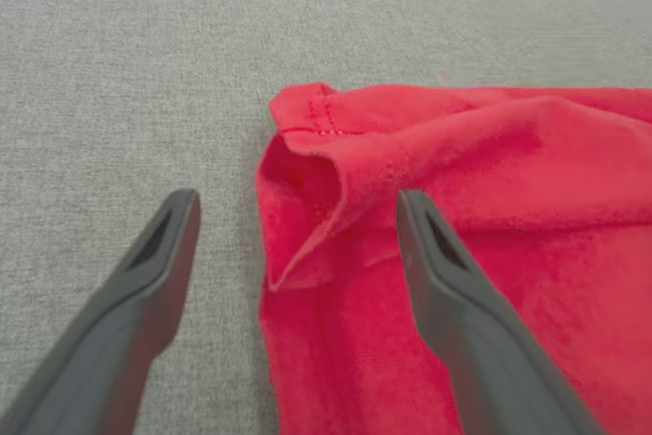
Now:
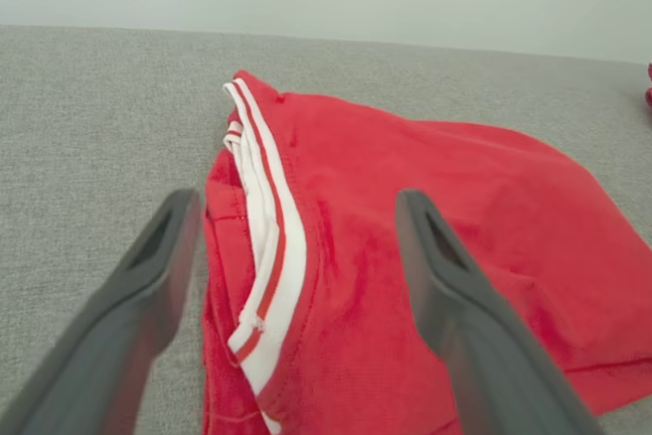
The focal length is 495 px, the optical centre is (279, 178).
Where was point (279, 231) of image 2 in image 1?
moved
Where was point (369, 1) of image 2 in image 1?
out of view
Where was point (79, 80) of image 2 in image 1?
out of view
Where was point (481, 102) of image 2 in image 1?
out of view
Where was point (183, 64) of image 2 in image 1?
out of view
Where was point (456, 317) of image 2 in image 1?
on the gripper
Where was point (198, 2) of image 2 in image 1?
out of view
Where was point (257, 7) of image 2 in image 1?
out of view
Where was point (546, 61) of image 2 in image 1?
out of view
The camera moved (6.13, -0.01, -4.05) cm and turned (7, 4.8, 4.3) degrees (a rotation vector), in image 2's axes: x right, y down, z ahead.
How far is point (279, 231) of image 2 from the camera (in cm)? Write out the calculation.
Same point in image 1: it moved, so can't triangulate
Estimated depth ≈ 17.5 cm
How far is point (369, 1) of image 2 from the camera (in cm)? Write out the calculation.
Same point in image 1: out of view, so can't triangulate
Estimated depth ≈ 56.5 cm
